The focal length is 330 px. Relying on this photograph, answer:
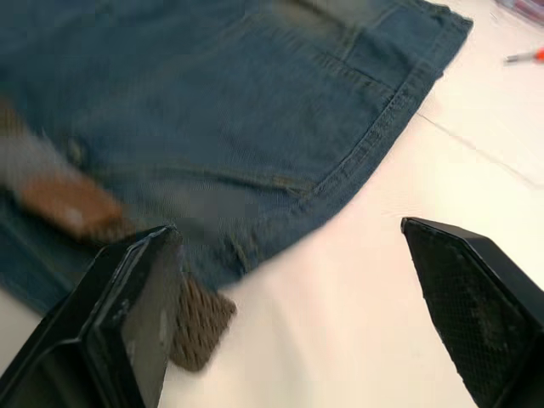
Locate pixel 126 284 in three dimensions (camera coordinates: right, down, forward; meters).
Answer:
(-0.028, 0.016, 0.064)

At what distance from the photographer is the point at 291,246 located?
8.67 inches

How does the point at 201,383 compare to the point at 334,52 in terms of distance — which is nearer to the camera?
the point at 201,383

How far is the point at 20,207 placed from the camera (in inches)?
6.67

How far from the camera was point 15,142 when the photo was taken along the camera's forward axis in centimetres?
18.5

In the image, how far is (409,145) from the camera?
0.989ft

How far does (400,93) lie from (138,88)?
0.237m

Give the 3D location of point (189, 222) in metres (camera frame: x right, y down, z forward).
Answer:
(-0.050, 0.013, 0.202)

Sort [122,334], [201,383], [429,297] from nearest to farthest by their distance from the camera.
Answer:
[122,334] < [429,297] < [201,383]

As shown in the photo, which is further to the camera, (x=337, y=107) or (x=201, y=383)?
(x=337, y=107)

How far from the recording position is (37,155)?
186mm

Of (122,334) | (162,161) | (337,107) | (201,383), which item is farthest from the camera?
(337,107)

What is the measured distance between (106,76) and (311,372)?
24.6 centimetres

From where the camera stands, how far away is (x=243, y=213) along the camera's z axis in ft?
0.718

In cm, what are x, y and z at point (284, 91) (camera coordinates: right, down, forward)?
(1.1, -9.9, 30.2)

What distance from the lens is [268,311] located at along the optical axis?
0.196m

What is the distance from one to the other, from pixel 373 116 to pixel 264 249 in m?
0.177

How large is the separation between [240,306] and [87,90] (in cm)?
18.2

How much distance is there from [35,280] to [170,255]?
121 millimetres

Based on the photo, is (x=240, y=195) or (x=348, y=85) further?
(x=348, y=85)

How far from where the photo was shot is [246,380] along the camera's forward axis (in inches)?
6.72

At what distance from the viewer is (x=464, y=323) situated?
0.072 meters

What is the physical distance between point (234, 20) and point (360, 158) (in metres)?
0.194
